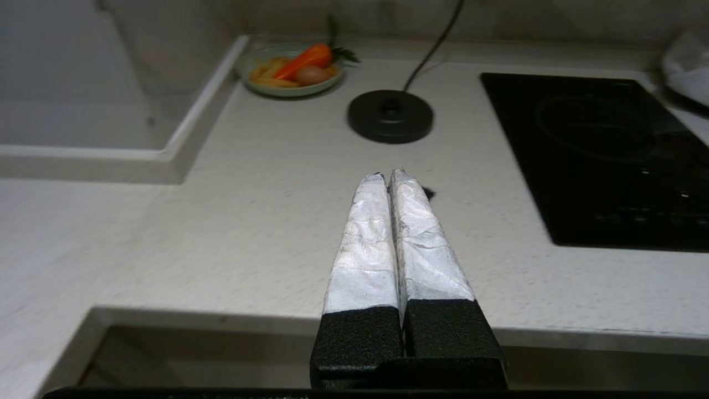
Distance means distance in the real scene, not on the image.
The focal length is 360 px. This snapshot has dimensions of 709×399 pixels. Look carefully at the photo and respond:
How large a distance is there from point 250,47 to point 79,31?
15.13 inches

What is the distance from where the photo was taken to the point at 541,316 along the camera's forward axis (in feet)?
1.13

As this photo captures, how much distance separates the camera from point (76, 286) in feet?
1.15

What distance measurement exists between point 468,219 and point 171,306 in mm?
330

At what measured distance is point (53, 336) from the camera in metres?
0.32

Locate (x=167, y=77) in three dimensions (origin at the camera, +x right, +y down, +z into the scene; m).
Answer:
(-0.235, -0.158, 0.441)

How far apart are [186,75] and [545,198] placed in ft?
1.65

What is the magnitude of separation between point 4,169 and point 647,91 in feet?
3.35

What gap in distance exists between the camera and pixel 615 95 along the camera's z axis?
2.115 ft

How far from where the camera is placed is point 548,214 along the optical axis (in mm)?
431

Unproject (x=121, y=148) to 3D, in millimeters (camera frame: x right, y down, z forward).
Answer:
(-291, -71, 439)

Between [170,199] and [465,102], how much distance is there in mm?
482

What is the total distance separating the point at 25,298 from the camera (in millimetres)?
340

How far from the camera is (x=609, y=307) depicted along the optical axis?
0.35 metres

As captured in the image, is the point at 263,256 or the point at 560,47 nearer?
the point at 263,256

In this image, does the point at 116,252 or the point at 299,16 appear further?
the point at 299,16

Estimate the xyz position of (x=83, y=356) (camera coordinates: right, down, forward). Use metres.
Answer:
(-0.253, 0.139, 0.329)

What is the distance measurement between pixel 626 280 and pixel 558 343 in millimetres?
106

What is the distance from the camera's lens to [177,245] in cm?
38.9

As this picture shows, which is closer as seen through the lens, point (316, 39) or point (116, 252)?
point (116, 252)

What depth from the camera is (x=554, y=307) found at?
1.151 ft
